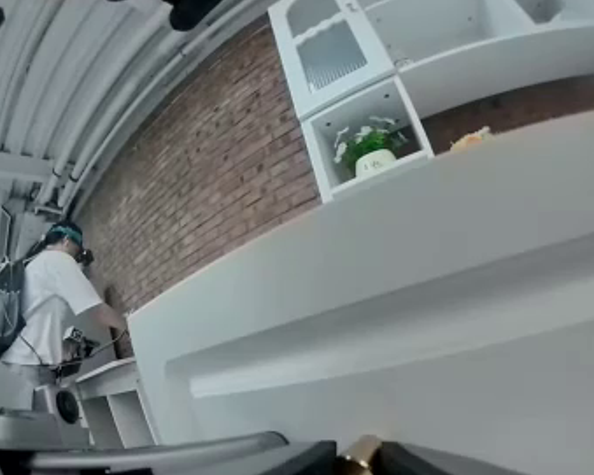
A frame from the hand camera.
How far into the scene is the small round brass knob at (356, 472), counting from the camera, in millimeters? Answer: 71 millimeters
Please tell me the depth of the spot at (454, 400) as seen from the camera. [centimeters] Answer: 7.6 centimeters
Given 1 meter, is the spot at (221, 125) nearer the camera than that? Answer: no
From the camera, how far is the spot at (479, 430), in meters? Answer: 0.067 meters
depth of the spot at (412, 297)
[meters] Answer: 0.092 meters
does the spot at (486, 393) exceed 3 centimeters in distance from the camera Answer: yes
